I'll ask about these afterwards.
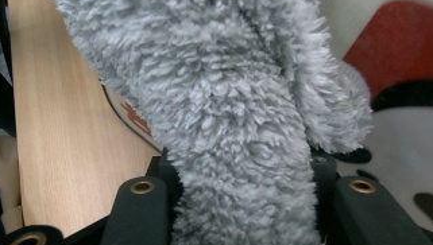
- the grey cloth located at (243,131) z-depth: 7.3 centimetres
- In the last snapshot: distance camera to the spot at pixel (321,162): 8.0 centimetres
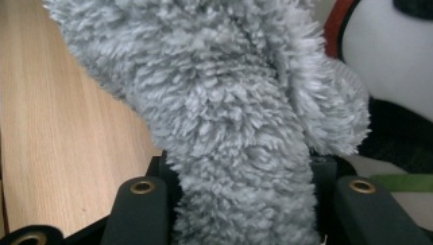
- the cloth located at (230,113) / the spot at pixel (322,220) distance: 3.9 centimetres
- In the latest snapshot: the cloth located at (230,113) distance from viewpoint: 7.3 centimetres
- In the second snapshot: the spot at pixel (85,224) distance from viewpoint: 18.9 centimetres
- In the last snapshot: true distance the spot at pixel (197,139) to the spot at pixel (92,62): 3.6 centimetres
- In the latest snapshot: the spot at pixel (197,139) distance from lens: 7.5 centimetres
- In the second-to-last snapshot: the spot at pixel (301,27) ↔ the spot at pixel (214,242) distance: 5.8 centimetres
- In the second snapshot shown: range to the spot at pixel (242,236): 7.3 centimetres
